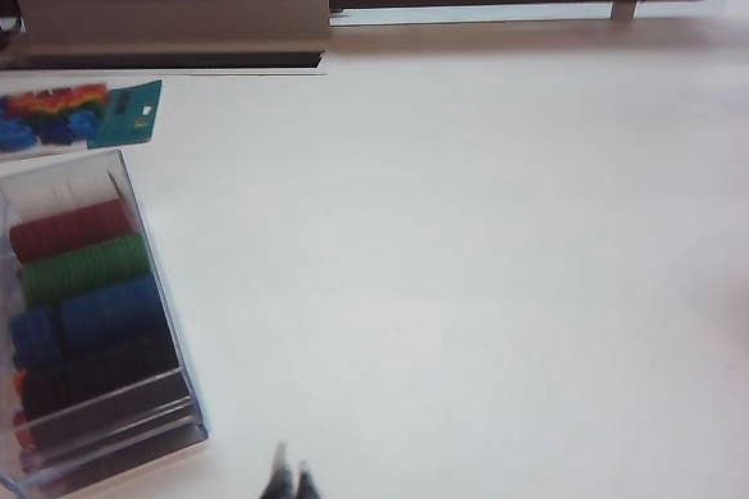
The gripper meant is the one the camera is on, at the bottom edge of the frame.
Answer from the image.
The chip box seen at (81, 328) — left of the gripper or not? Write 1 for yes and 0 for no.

1

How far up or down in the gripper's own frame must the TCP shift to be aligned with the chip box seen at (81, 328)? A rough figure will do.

down by 7 centimeters

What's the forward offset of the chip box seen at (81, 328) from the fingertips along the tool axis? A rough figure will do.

13 centimeters

